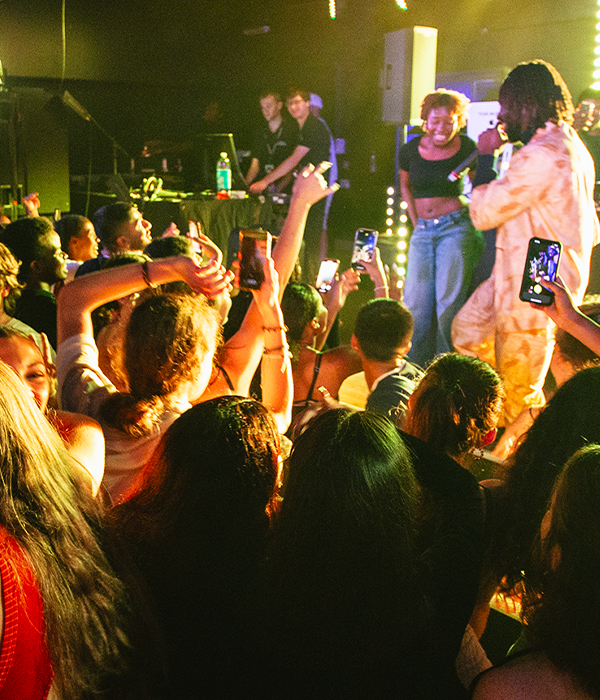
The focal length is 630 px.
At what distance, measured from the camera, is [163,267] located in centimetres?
157

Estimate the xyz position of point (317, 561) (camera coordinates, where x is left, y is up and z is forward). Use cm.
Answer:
(-2, -30, 89)

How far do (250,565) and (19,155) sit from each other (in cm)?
673

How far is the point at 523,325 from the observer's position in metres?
2.85

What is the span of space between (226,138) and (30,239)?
416cm

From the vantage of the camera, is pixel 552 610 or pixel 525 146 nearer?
pixel 552 610

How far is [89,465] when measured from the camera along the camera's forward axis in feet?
3.78

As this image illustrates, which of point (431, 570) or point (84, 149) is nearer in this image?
point (431, 570)

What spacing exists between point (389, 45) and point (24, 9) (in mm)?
4243

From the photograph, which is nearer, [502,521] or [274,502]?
[274,502]

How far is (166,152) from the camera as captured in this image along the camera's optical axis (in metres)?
6.88

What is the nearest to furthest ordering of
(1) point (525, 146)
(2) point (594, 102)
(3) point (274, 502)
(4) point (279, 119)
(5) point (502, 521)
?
(3) point (274, 502) → (5) point (502, 521) → (1) point (525, 146) → (2) point (594, 102) → (4) point (279, 119)

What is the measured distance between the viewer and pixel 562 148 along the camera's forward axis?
2.65 m

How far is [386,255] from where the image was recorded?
204 inches

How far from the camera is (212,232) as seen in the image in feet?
19.2

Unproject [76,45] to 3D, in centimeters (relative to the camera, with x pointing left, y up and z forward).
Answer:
(261, 356, 737)

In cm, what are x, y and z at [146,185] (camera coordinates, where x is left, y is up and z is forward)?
(144, 155, 593)

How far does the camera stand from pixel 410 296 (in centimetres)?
402

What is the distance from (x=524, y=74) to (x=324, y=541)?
97.0 inches

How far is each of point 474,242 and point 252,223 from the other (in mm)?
2686

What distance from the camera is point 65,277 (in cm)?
291

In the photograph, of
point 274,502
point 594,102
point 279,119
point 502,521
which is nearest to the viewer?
point 274,502

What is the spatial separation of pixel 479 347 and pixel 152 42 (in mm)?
6672
